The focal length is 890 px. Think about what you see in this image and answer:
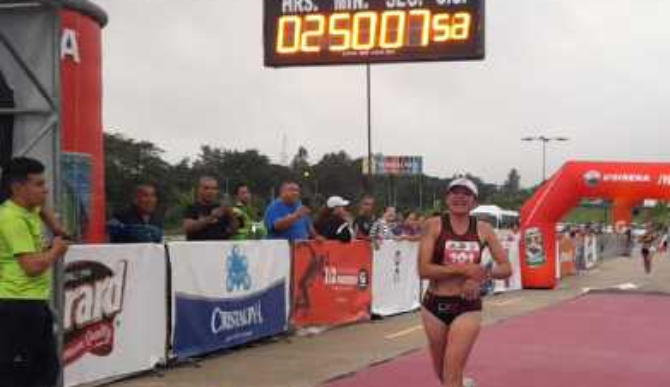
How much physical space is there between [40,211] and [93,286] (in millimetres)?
2622

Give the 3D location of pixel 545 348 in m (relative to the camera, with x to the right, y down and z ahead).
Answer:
(2.60, 1.92, 10.77)

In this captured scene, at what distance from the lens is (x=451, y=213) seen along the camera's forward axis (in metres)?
5.91

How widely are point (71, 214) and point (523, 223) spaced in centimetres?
1475

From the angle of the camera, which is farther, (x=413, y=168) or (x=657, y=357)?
(x=413, y=168)

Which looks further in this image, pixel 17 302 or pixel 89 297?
pixel 89 297

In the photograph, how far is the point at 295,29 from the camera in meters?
5.82

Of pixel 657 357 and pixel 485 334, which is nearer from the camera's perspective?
pixel 657 357

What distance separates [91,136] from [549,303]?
9682 mm

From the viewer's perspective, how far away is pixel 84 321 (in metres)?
8.54

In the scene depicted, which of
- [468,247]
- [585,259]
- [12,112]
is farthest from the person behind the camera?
[585,259]

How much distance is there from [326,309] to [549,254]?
1033 centimetres

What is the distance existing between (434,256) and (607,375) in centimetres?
402

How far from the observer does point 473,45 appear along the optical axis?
17.6 ft

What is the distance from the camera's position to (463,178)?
5933 mm

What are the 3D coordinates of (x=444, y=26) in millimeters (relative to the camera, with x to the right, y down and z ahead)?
(676, -1031, 5425)

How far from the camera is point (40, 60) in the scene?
24.0 feet

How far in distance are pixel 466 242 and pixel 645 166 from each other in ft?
56.7

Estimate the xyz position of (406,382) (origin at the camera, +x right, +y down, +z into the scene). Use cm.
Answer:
(70, 182, 857)

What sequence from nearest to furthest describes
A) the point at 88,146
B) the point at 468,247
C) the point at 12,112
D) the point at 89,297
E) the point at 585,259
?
the point at 468,247 → the point at 12,112 → the point at 89,297 → the point at 88,146 → the point at 585,259

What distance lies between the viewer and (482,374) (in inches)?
357

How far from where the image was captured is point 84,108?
1081 centimetres

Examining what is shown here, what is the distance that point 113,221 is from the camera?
991cm
